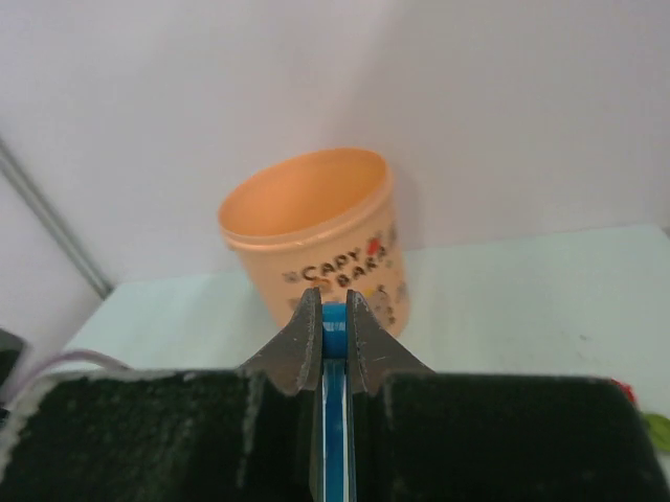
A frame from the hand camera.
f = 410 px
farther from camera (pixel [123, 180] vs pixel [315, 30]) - pixel [123, 180]
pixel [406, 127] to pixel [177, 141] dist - 39.4cm
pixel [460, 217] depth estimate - 71.2cm
